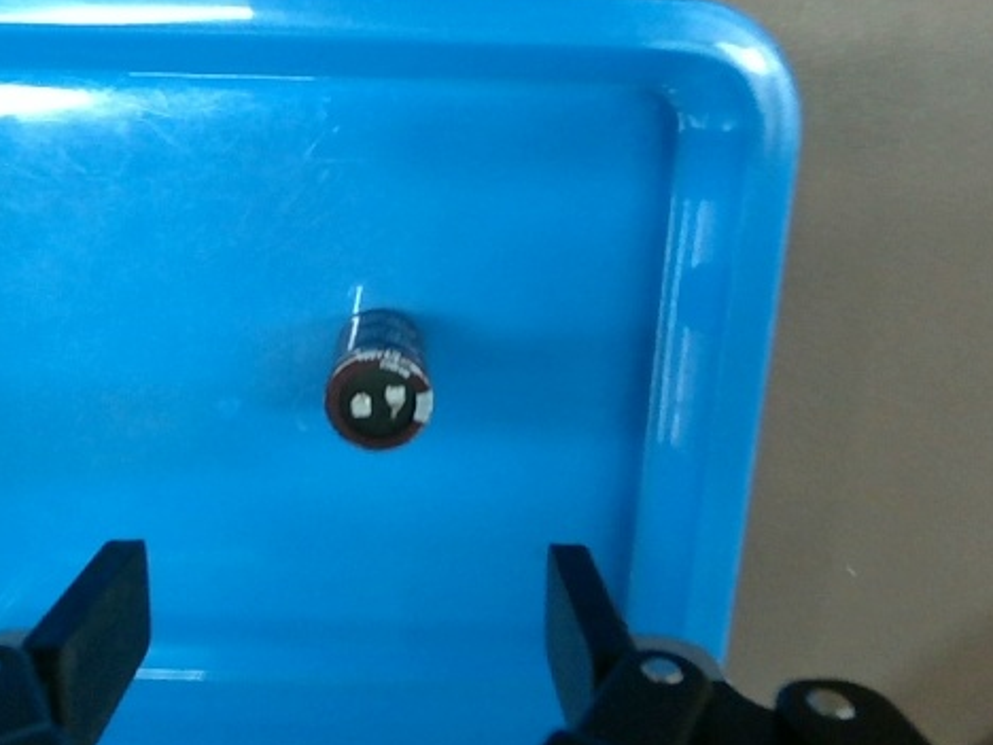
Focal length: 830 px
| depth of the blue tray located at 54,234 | 26.4 centimeters |
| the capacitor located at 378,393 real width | 2.8 centimeters |
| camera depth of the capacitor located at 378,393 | 22.8 centimeters |
